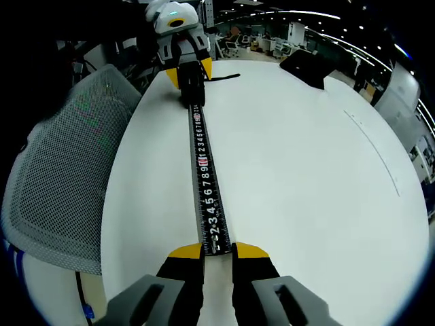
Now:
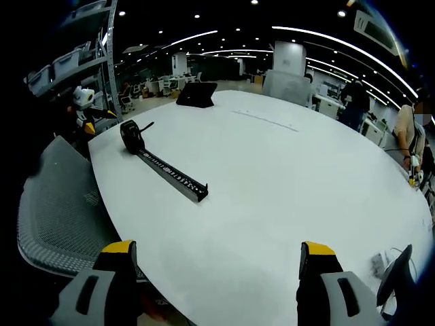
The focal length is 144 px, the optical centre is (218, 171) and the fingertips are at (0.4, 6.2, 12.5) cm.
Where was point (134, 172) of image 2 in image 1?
[173, 130]
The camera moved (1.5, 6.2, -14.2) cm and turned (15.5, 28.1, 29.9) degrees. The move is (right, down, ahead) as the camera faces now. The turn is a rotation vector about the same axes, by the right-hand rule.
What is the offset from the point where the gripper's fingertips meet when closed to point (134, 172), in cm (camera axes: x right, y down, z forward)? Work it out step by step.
Same point in image 1: (173, 130)
Lens distortion: large, but it has little effect on this depth
Without the rotation = (173, 130) rotated by (-15.5, -28.1, -29.9) degrees = (66, 222)
Disparity in x = 66 - 134 = -68 px
Pixels from centre = 66 - 218 = -152 px
Depth = (focal length * move right - pixels from centre * move ahead) / disparity = (144 * 1.5 - (-152) * (-14.2)) / (-68) = (216 - 2158.4) / (-68) = -1942.4 / (-68) = 28.6 cm
Right of the camera: about -19.1 cm
Down from the camera: about 0.1 cm
Offset = (right, down, depth) - fingertips = (-19.1, 0.1, 28.6) - (0.4, 6.2, 12.5) = (-19.5, -6.1, 16.1) cm
Would closing now pinch that exact spot? no
